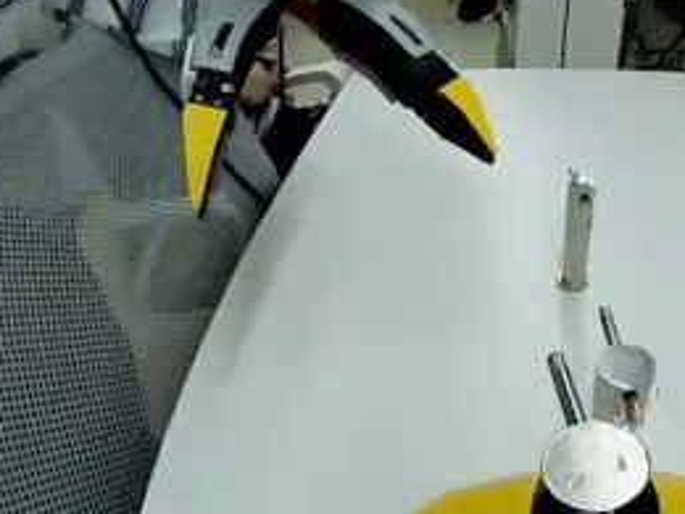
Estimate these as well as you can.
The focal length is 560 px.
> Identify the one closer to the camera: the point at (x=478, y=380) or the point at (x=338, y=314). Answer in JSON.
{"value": "point at (x=478, y=380)"}
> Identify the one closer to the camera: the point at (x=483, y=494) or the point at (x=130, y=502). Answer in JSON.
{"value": "point at (x=483, y=494)"}
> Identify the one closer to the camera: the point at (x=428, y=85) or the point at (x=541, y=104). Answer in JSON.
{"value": "point at (x=428, y=85)"}
